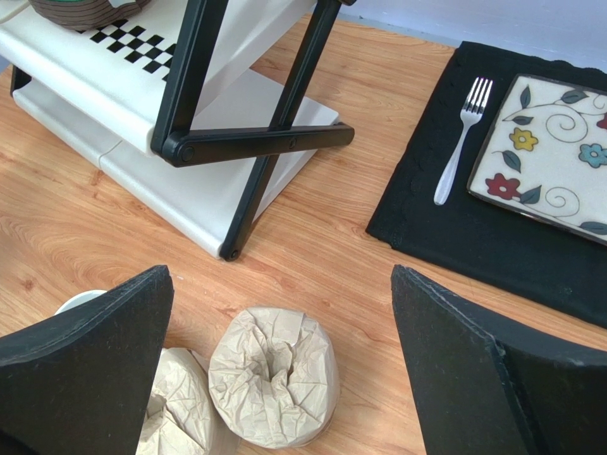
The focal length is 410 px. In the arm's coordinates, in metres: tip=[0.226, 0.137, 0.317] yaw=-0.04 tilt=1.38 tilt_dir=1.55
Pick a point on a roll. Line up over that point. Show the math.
Roll: pixel (274, 383)
Spot straight below the gripper: (307, 364)
Error right in the image ~ -0.027 m
Error up in the image ~ -0.012 m
Image right, in the arm's axes = (cos(yaw), sin(yaw)) = (cos(-0.04), sin(-0.04)) = (0.999, -0.040)
Image up, in the arm's axes = (-sin(yaw), cos(yaw)) = (0.040, 0.999)
Move = error right * image right + error up * image up = -0.027 * (0.999, -0.040) + (-0.012) * (0.040, 0.999) = (-0.027, -0.011) m
Goal = tip + move = (0.226, 0.137) + (-0.027, -0.011) = (0.199, 0.126) m
Distance to move = sqrt((-0.027)**2 + (-0.011)**2) = 0.029 m
Lined up already (within 0.02 m)? 0.029 >= 0.02, so no
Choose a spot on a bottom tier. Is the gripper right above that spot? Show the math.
Bottom tier: pixel (193, 194)
Spot straight below the gripper: (307, 364)
Error right in the image ~ -0.141 m
Error up in the image ~ 0.224 m
Image right, in the arm's axes = (cos(yaw), sin(yaw)) = (cos(-0.04), sin(-0.04)) = (0.999, -0.040)
Image up, in the arm's axes = (-sin(yaw), cos(yaw)) = (0.040, 0.999)
Move = error right * image right + error up * image up = -0.141 * (0.999, -0.040) + 0.224 * (0.040, 0.999) = (-0.132, 0.229) m
Goal = tip + move = (0.226, 0.137) + (-0.132, 0.229) = (0.094, 0.366) m
Distance to move = sqrt((-0.132)**2 + 0.229**2) = 0.264 m
Lined up (within 0.02 m)? 0.264 >= 0.02, so no
